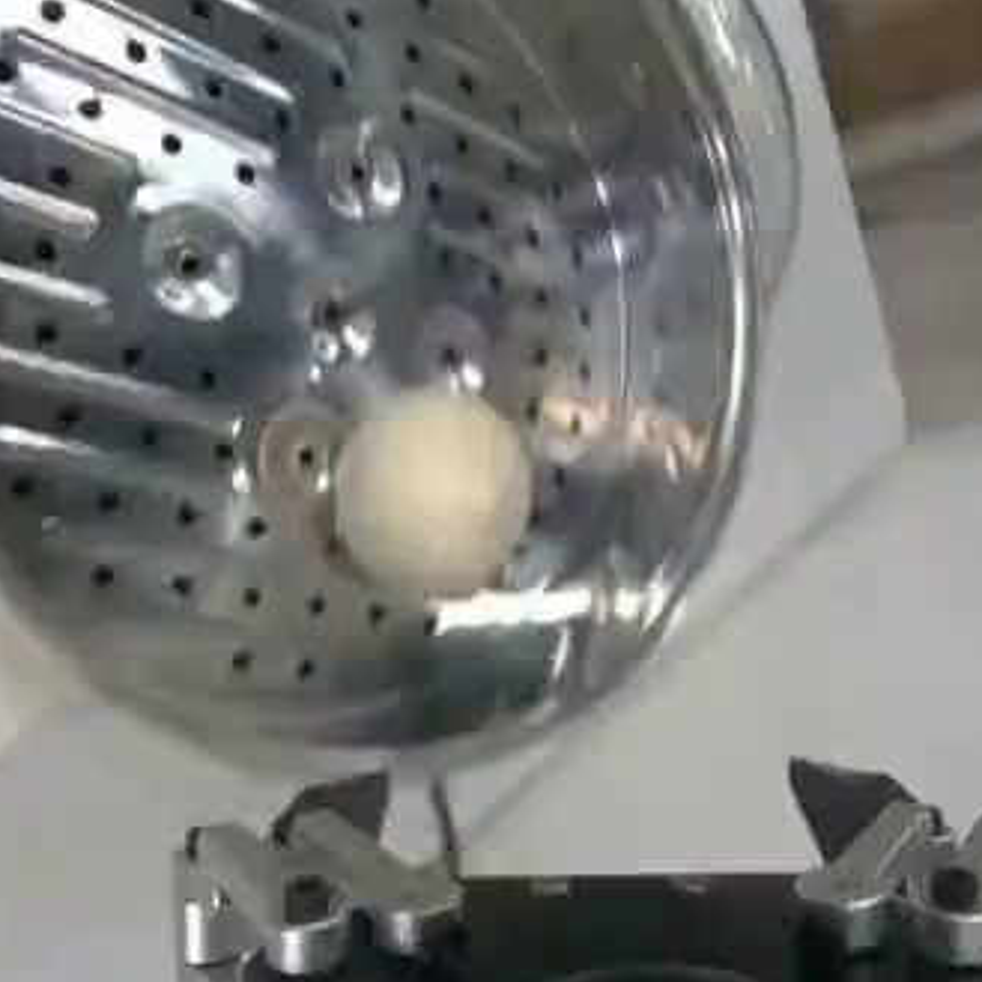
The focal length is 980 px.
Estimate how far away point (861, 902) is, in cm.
12.7
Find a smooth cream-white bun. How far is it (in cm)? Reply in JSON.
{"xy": [434, 467], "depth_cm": 33.3}
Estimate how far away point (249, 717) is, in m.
0.27
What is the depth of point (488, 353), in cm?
38.9
